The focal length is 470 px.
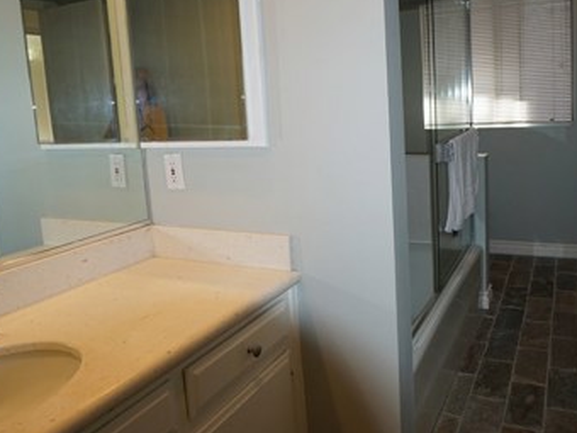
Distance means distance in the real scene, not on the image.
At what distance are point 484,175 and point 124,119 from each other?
217 cm

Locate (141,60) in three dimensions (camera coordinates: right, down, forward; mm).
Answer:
(-524, -585, 1809)

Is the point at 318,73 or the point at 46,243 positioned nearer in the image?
the point at 318,73

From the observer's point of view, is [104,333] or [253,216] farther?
[253,216]

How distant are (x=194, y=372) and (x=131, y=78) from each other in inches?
44.0

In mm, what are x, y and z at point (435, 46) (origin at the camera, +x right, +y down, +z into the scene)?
(815, -950, 2419)

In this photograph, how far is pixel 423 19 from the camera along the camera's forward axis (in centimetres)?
229

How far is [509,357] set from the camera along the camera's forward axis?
2493 mm

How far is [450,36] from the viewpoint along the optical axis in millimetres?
2705

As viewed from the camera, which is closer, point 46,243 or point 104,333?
point 104,333

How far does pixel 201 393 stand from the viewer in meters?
1.30

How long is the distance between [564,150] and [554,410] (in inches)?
90.6

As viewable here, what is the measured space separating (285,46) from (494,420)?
1833 mm

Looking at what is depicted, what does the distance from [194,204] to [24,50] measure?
743mm

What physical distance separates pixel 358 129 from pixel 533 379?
175cm

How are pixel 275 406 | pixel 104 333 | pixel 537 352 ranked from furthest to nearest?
pixel 537 352 > pixel 275 406 > pixel 104 333

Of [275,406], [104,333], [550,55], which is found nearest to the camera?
[104,333]

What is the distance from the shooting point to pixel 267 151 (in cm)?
160

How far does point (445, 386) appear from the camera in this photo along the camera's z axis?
2207mm

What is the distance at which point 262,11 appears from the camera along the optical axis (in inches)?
58.3

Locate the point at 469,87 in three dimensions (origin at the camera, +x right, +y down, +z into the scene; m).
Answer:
(1.30, -0.93, 3.12)

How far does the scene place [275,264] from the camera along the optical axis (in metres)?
1.66

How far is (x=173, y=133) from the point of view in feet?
5.84
